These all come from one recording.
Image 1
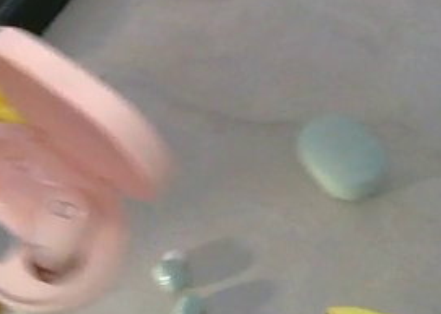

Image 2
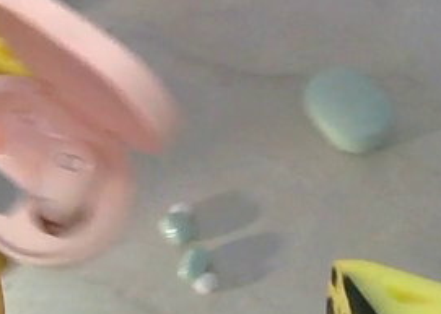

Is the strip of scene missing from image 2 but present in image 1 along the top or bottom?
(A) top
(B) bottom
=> (A)
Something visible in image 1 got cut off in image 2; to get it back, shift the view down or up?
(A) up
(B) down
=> (A)
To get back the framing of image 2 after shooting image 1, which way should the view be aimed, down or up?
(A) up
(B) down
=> (B)
